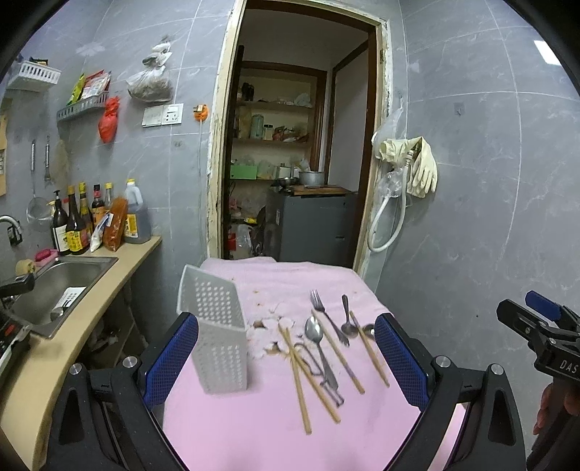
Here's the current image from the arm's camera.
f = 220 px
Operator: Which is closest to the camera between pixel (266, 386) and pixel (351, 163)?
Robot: Pixel (266, 386).
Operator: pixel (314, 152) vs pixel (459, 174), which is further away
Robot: Pixel (314, 152).
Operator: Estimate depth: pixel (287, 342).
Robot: Around 40.2 centimetres.
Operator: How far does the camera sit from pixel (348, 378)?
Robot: Around 32.8 centimetres.
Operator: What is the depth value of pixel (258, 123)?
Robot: Around 183.1 centimetres.
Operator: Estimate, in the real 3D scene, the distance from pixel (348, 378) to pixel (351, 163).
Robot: Around 146.0 centimetres.
